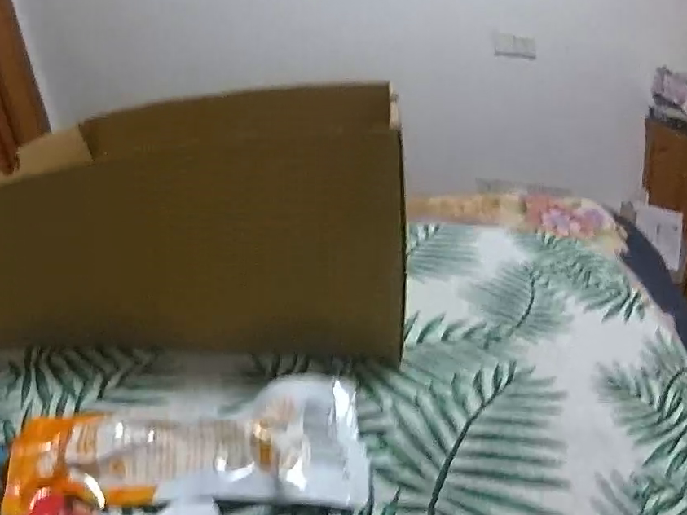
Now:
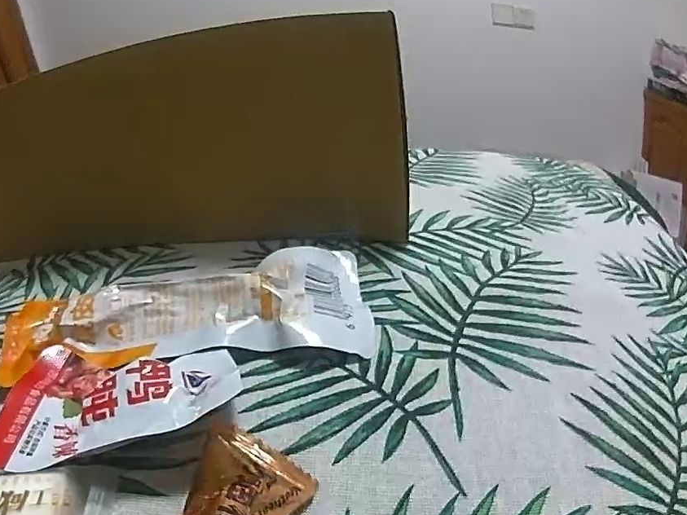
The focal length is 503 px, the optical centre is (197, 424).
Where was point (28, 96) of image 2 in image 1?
[20, 191]
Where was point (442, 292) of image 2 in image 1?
[429, 429]
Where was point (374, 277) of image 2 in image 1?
[365, 410]
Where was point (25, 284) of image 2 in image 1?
[22, 384]
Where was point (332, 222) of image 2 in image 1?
[326, 339]
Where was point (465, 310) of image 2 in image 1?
[450, 452]
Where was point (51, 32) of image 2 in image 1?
[53, 59]
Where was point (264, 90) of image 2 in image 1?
[260, 208]
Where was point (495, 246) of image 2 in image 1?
[488, 363]
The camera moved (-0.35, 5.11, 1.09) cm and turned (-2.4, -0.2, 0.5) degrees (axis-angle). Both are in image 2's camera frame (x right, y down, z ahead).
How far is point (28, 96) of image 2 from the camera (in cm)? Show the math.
Same point in image 1: (20, 191)
Lens distortion: too large to triangulate
Depth by eye: about 22.9 cm
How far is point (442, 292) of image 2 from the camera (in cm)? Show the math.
Same point in image 1: (429, 429)
Lens distortion: too large to triangulate
Depth by eye: about 19.9 cm
